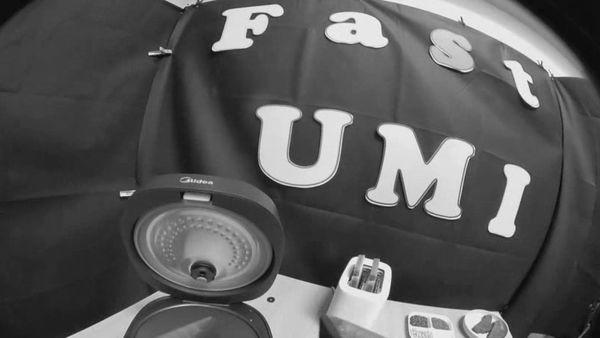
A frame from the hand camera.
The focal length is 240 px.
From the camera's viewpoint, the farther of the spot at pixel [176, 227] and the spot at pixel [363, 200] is the spot at pixel [363, 200].
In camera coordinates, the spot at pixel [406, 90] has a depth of 735 mm.
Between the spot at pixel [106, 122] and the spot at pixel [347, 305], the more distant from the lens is the spot at pixel [106, 122].
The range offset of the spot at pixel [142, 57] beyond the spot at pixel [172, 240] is 491 mm.
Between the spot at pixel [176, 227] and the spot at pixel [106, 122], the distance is 749 mm.
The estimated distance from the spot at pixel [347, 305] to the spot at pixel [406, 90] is 767 mm.
